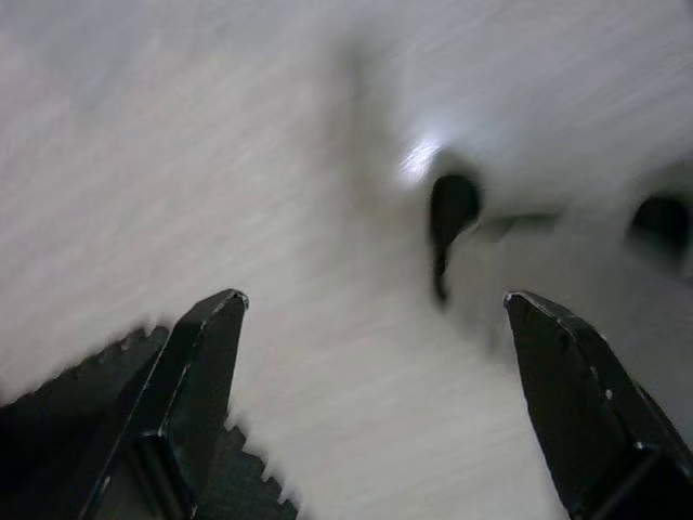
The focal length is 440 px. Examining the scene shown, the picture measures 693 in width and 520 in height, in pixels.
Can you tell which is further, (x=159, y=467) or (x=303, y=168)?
(x=303, y=168)

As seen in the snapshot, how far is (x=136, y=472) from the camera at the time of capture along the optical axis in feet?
0.212

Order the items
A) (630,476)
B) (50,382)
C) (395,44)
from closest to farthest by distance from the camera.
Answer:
1. (630,476)
2. (395,44)
3. (50,382)

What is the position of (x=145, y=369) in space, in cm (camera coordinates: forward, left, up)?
(7.5, 3.5, -1.9)

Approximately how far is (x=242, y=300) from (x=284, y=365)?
1.935 feet

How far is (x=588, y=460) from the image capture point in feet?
0.244

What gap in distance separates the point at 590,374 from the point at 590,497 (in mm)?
20

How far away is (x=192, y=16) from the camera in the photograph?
57.2cm

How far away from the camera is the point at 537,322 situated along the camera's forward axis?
0.097 meters

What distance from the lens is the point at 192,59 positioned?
58.2 centimetres

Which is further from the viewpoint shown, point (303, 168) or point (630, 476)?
point (303, 168)

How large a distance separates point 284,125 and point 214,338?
0.537m

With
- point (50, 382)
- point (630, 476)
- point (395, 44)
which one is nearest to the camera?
point (630, 476)

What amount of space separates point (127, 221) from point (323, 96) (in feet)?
1.102

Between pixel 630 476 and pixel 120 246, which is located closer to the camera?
pixel 630 476

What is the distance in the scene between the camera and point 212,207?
617 mm

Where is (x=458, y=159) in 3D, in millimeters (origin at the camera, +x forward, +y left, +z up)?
(575, -140, 128)

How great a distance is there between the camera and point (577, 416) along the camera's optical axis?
78 millimetres

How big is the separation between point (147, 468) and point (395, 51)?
1.902 ft

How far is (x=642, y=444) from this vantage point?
0.064m

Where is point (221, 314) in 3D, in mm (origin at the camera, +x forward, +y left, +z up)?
(93, 27, -12)

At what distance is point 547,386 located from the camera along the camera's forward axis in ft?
0.294

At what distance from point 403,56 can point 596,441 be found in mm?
565
